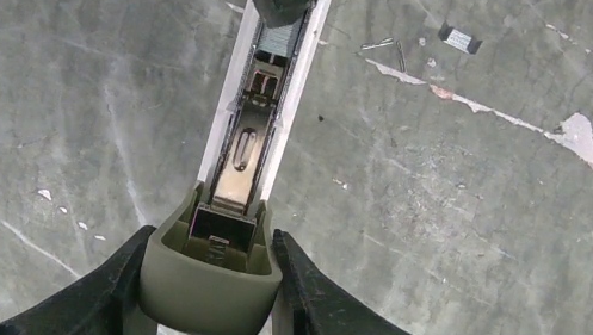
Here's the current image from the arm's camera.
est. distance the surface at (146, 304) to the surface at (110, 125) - 4.8in
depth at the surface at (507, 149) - 8.5in
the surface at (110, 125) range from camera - 8.1in
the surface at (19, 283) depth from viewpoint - 8.7in
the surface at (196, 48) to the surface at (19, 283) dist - 5.2in
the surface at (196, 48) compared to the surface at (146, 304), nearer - the surface at (146, 304)
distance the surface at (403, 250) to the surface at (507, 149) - 2.3in
